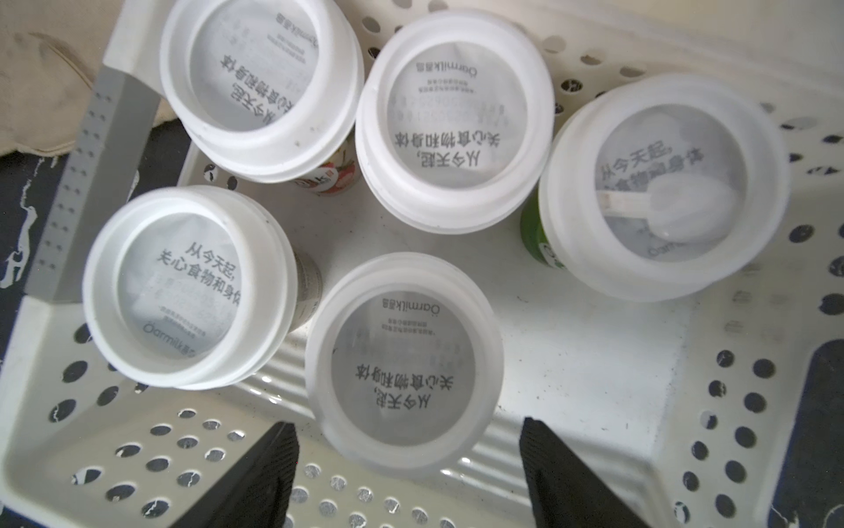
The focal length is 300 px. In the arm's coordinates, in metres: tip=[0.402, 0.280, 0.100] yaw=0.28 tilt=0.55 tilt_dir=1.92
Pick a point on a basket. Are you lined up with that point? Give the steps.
Basket: pixel (183, 456)
Spot straight below the gripper: (411, 432)
Gap right in the image ≈ -0.105 m
Gap up in the image ≈ -0.028 m
Image right, in the arm's axes = (cos(yaw), sin(yaw)) = (cos(0.28), sin(0.28)) = (0.961, 0.276)
Image up, in the arm's axes = (-sin(yaw), cos(yaw)) = (-0.276, 0.961)
Move = gap right × image right + gap up × image up = -0.105 × (0.961, 0.276) + (-0.028) × (-0.276, 0.961) = (-0.093, -0.056) m
Goal = tip + move = (0.402, 0.280) + (-0.093, -0.056) = (0.309, 0.224) m
Length of the move = √((-0.093)² + (-0.056)²) = 0.109 m
Lined up (within 0.02 m)? 0.109 ≥ 0.02, so no
